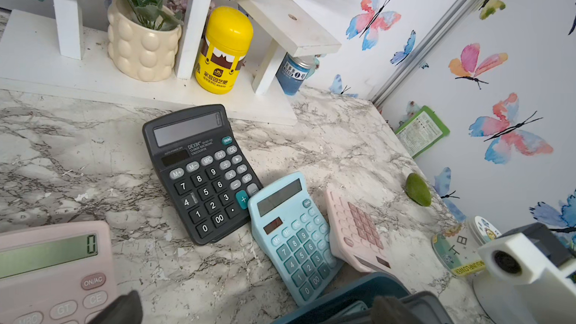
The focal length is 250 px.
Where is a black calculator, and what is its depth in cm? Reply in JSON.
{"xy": [205, 173], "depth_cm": 31.0}
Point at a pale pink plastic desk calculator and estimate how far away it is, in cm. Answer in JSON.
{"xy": [2, 294], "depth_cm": 18.8}
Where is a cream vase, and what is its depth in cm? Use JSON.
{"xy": [141, 48], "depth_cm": 35.4}
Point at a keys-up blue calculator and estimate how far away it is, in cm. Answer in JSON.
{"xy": [290, 227], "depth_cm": 34.3}
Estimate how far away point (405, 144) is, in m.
0.785
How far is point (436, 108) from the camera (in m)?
0.720
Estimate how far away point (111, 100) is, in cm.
36.2
